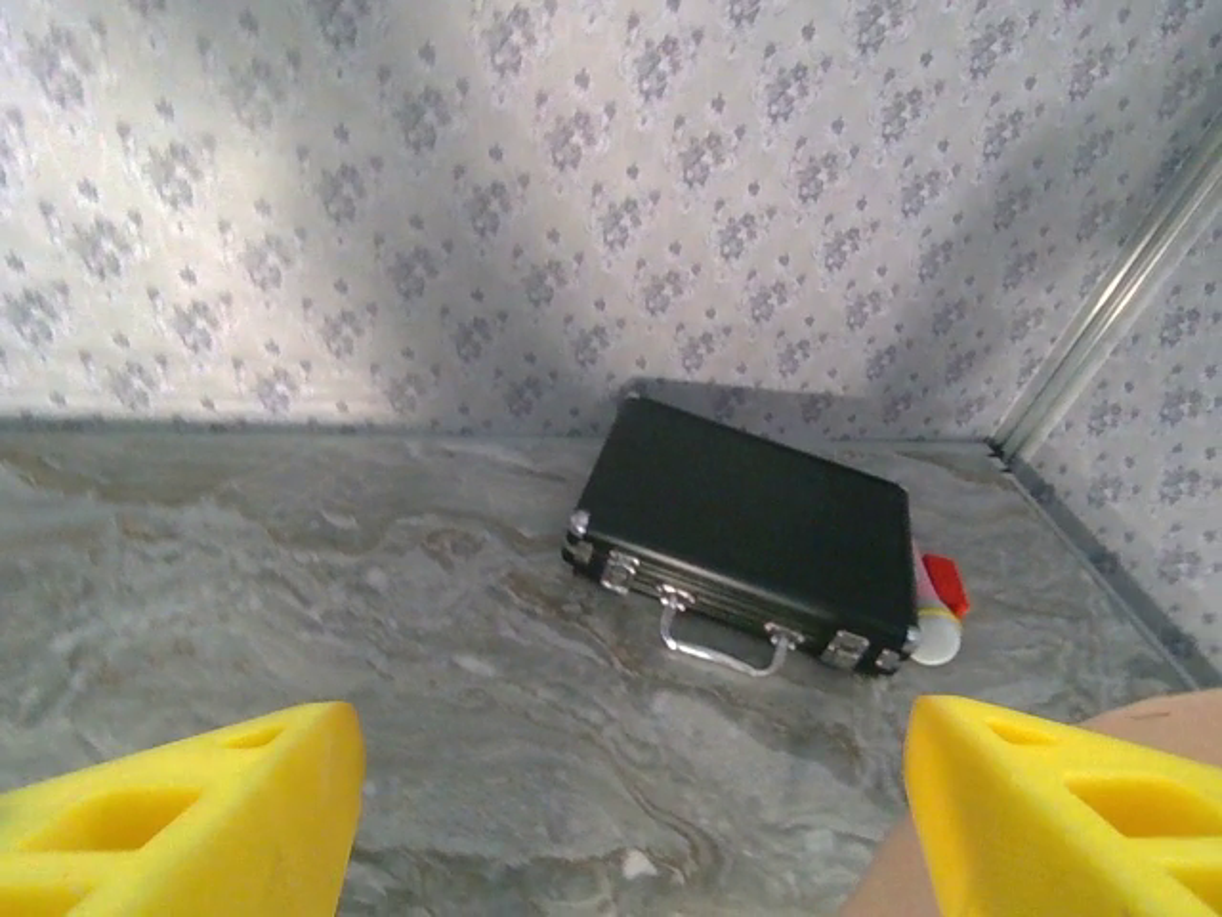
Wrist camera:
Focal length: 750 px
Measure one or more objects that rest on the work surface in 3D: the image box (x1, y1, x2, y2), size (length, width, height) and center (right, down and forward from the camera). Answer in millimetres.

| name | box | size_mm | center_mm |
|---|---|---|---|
| black briefcase | [561, 397, 918, 674] | [288, 213, 66] | [116, 76, 673] |

